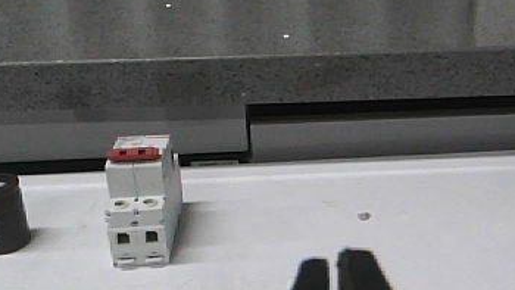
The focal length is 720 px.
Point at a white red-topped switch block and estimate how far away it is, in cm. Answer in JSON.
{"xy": [143, 172], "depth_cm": 45.2}
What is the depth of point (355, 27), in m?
0.614
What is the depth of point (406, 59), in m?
0.554
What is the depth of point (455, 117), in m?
0.595
